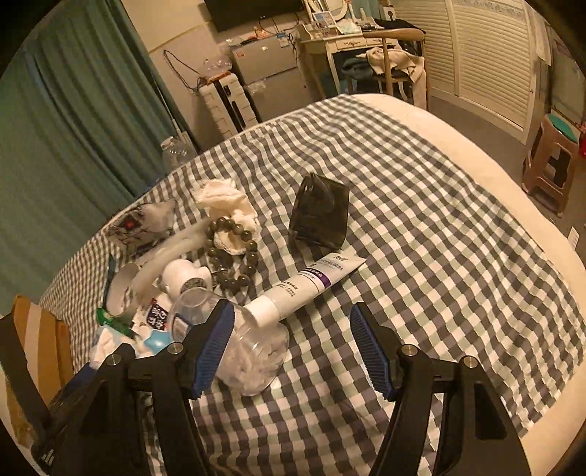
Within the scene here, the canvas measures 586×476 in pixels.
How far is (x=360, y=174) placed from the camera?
9.76 inches

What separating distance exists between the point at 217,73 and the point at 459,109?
1.951 meters

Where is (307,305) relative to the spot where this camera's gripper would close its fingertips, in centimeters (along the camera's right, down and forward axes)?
(1.2, 1.4, 5.7)

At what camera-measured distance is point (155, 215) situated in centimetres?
25.2

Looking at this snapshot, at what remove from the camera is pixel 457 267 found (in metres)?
0.158

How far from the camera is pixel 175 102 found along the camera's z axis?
1356 mm

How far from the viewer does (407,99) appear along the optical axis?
118.8 cm

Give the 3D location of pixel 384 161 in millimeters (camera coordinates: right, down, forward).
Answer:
(113, -104, 248)

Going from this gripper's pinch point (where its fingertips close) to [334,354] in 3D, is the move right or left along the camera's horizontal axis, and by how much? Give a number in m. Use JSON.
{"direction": "right", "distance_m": 0.031}

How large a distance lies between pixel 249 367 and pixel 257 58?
5.287 feet

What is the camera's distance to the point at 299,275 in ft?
0.532

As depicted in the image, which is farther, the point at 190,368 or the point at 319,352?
the point at 319,352

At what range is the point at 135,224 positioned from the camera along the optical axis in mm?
261

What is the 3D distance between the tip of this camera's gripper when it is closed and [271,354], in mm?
51

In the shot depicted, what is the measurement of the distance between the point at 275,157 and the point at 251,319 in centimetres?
23.8

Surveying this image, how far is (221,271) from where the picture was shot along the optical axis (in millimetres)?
225

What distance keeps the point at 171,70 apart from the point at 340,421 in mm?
2041

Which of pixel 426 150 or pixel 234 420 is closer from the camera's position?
pixel 234 420

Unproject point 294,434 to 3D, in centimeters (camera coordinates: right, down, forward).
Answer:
(0.1, 14.4, 12.9)

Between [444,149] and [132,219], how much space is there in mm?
429

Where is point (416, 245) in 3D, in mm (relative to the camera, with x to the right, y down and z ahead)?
(112, -1, 184)

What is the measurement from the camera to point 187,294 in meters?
0.171

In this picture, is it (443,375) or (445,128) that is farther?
(445,128)

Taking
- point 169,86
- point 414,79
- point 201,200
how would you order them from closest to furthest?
point 201,200 → point 414,79 → point 169,86

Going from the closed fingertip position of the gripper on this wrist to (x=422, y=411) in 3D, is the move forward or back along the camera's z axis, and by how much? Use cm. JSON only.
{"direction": "back", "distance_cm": 8.6}

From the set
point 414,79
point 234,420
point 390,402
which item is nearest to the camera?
point 390,402

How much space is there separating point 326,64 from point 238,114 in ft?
2.471
